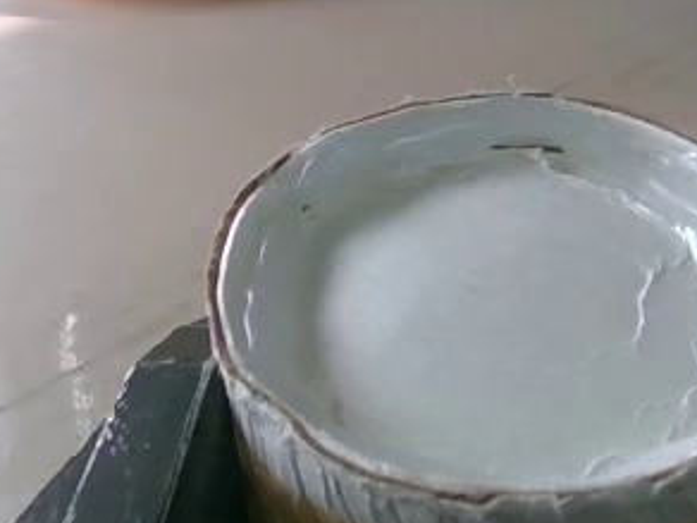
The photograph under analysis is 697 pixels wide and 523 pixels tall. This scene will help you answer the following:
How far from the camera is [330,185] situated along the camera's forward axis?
9.4 cm

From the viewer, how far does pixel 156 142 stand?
0.30 meters

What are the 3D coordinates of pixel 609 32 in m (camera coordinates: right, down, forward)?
(0.104, -0.091, 0.367)

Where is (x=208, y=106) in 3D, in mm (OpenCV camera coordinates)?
(-47, -53, 324)

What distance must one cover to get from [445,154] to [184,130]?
0.733ft

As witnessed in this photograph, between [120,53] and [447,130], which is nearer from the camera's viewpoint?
[447,130]

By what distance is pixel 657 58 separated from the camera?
34.2cm

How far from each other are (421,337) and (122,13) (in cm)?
36.2

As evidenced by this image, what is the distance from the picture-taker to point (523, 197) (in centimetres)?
9.2

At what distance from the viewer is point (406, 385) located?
0.07m

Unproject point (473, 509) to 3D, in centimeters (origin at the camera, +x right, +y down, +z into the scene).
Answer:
(0.8, 1.6, 6.1)

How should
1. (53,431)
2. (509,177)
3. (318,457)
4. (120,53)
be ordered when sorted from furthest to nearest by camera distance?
(120,53)
(53,431)
(509,177)
(318,457)

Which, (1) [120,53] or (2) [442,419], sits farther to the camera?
(1) [120,53]

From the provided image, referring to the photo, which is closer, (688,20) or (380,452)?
(380,452)

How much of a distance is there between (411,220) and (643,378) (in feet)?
0.09

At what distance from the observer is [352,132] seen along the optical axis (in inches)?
3.78

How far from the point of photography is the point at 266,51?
36.3cm

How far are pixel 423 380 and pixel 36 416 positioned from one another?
14.4 cm

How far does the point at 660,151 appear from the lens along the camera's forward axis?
9.0cm

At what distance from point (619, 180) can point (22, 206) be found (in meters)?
0.22

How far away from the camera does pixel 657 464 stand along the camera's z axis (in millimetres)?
63

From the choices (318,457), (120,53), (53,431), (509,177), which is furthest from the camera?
(120,53)

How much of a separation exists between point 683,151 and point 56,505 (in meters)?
0.06
